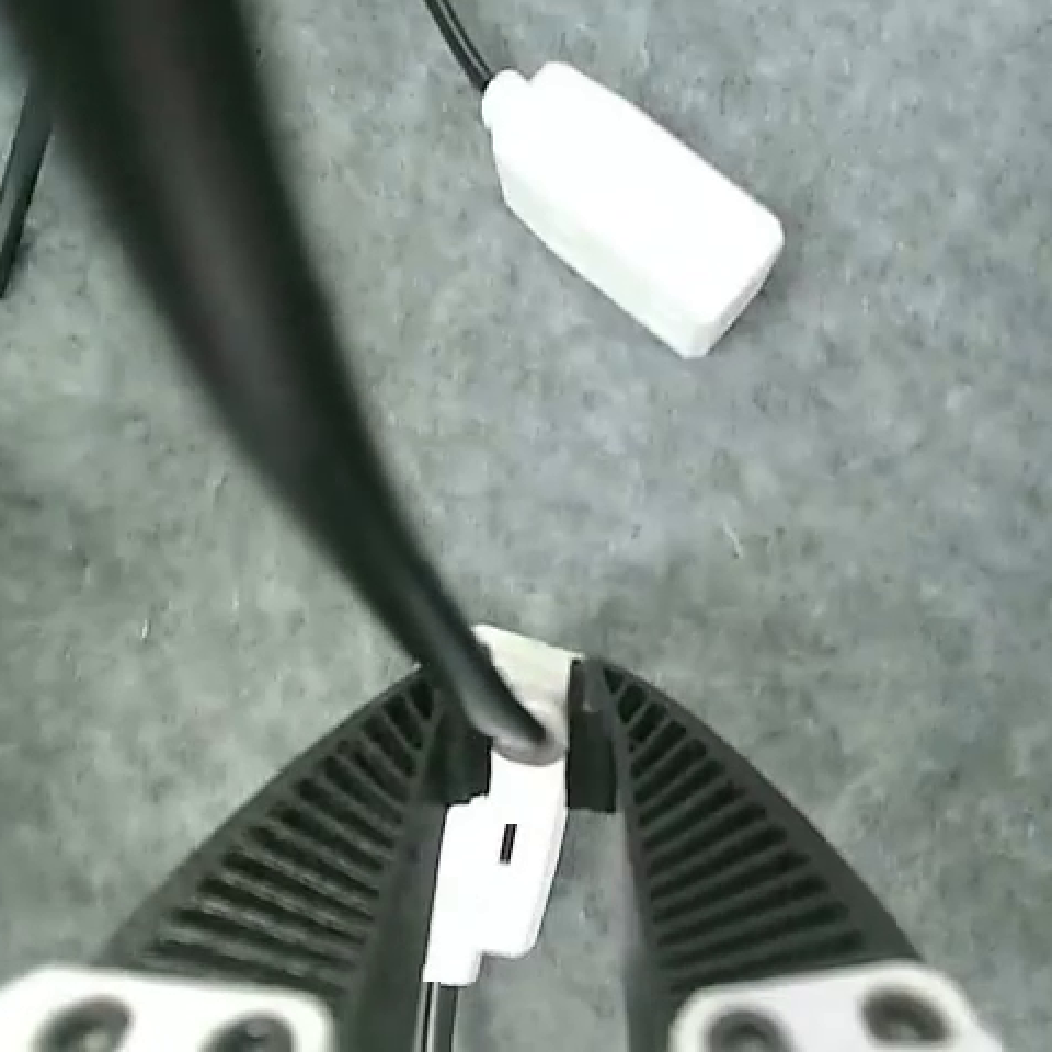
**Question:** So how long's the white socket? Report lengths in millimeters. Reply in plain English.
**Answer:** The true length of the white socket, not its pixel size, is 58 mm.

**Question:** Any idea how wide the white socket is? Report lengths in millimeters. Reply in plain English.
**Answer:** The width across the white socket works out to 30 mm.

